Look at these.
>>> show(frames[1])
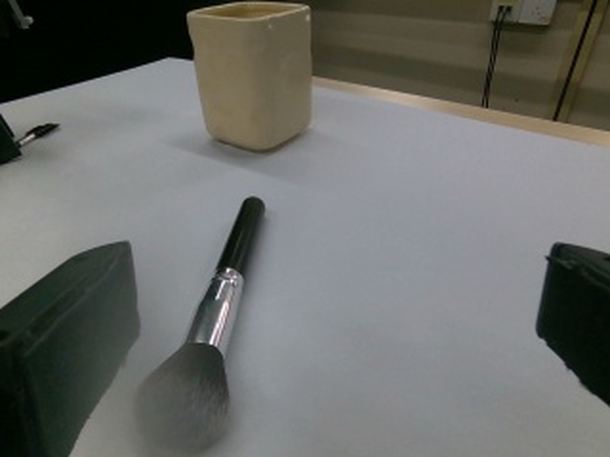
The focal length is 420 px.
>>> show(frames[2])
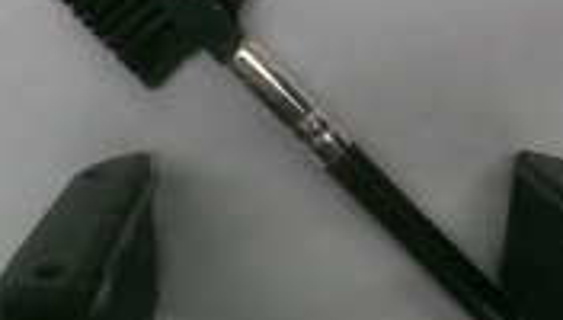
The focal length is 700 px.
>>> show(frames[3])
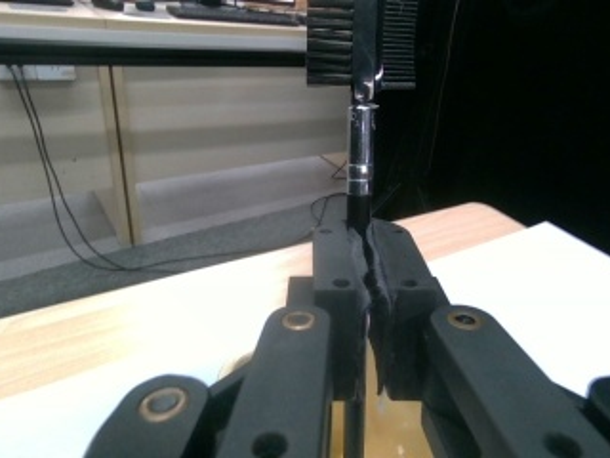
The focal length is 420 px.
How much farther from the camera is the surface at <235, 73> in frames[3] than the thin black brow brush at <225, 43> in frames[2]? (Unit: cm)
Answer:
126 centimetres.
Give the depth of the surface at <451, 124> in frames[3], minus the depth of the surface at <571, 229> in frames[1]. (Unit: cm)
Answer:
108 centimetres.
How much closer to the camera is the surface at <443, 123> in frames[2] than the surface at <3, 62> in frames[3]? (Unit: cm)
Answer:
60 centimetres.
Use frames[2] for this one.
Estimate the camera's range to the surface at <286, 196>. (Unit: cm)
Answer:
10 centimetres.
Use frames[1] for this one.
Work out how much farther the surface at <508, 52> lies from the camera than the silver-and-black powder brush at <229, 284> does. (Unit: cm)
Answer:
109 centimetres.
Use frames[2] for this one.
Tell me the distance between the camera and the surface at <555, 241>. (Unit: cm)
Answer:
8 centimetres.
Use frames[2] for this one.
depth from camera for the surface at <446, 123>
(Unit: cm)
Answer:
10 centimetres.
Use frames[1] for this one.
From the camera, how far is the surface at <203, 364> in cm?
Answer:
16 centimetres.
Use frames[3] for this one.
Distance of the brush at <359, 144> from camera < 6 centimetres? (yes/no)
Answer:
No.
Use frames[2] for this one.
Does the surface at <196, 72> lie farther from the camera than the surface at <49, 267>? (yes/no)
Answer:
Yes.
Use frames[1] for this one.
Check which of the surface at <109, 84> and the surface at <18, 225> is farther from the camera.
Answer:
The surface at <109, 84>.
